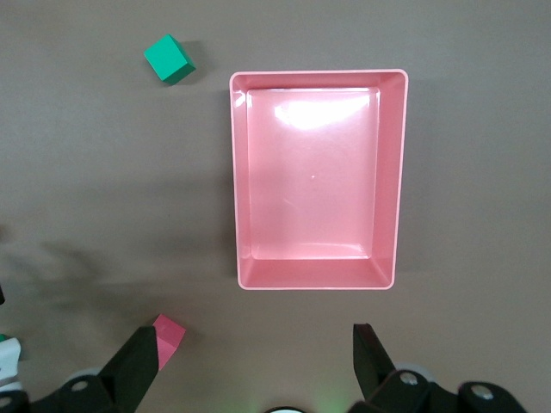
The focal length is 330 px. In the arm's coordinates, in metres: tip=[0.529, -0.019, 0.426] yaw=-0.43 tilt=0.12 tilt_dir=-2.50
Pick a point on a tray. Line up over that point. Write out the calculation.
Tray: pixel (396, 181)
Going straight down, the gripper lands at: (282, 187)
Error right in the picture ≈ 0.168 m
Error up in the picture ≈ 0.025 m
Picture right, in the arm's axes = (cos(yaw), sin(yaw)) = (cos(-0.43), sin(-0.43)) = (0.909, -0.417)
Picture up, in the arm's axes = (-sin(yaw), cos(yaw)) = (0.417, 0.909)
Move = error right × picture right + error up × picture up = 0.168 × (0.909, -0.417) + 0.025 × (0.417, 0.909) = (0.163, -0.047) m
Goal = tip + move = (0.529, -0.019) + (0.163, -0.047) = (0.692, -0.066) m
Length of the move = √(0.163² + (-0.047)²) = 0.170 m
Lined up already (within 0.02 m)? 0.170 ≥ 0.02, so no
